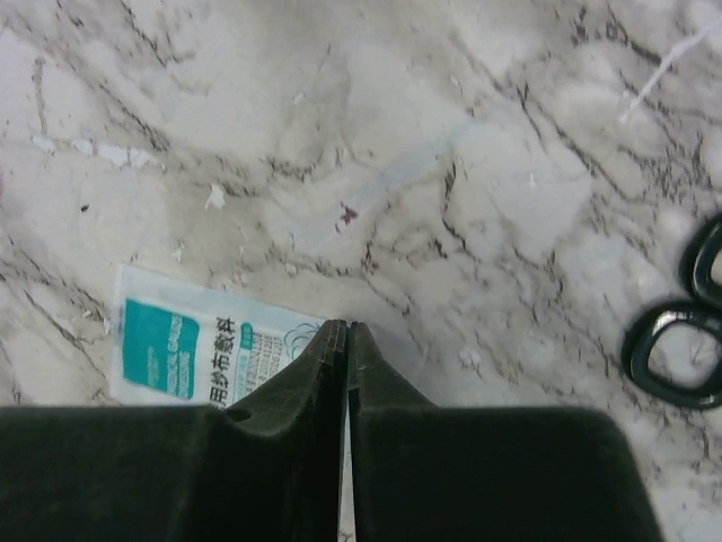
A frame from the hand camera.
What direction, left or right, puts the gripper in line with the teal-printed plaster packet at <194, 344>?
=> Left.
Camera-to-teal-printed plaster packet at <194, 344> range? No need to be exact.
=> 17 centimeters.
